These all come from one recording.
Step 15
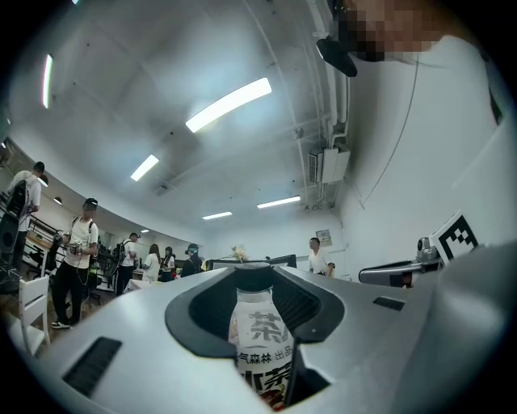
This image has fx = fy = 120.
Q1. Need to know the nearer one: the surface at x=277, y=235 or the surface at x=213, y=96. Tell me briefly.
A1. The surface at x=213, y=96, it seems.

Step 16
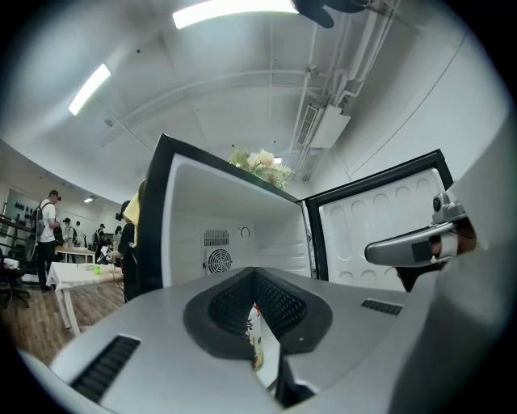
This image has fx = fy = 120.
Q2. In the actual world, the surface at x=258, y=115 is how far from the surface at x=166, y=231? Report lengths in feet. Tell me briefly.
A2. About 9.3 feet, straight-line.

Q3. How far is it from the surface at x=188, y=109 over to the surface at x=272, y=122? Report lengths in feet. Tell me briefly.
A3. Looks like 5.8 feet.

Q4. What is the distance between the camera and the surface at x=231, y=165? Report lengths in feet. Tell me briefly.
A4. 0.6 feet or so.

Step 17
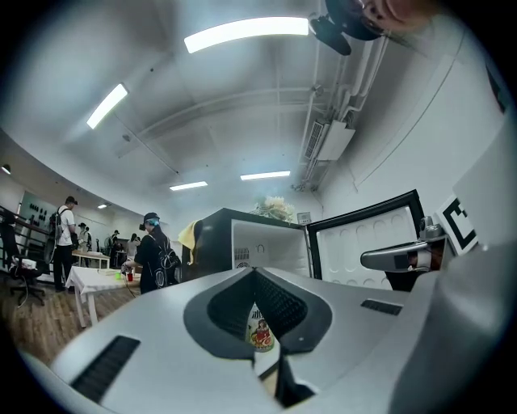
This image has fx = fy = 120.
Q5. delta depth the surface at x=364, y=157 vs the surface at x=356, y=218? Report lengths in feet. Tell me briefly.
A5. Close to 4.9 feet.

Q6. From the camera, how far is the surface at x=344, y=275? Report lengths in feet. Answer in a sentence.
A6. The depth is 1.1 feet.

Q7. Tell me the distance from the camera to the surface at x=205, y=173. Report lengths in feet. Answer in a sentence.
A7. It's roughly 11.9 feet from the lens.

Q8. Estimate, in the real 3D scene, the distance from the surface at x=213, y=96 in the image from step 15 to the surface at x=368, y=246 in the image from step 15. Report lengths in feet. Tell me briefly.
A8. About 13.9 feet.

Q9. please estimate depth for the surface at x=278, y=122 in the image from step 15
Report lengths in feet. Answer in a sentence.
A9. It's about 6.8 feet away.

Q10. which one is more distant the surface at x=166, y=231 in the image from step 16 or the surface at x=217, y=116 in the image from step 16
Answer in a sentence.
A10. The surface at x=217, y=116 in the image from step 16 is the more distant one.

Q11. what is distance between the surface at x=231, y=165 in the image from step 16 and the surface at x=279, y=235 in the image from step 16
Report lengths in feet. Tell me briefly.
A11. Best guess: 1.0 feet.

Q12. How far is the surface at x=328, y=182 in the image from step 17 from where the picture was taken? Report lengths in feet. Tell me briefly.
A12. Depth: 11.3 feet.

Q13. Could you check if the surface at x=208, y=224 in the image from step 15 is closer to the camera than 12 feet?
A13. No.

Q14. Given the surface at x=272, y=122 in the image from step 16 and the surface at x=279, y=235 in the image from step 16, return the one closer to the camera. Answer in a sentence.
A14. Pretty sure it's the surface at x=279, y=235 in the image from step 16.

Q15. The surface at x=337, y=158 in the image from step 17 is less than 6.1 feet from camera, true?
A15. No.

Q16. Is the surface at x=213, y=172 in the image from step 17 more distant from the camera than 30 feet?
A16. No.

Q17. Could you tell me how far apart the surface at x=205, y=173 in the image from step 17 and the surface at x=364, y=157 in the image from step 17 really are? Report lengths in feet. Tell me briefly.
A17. Just about 13.7 feet.

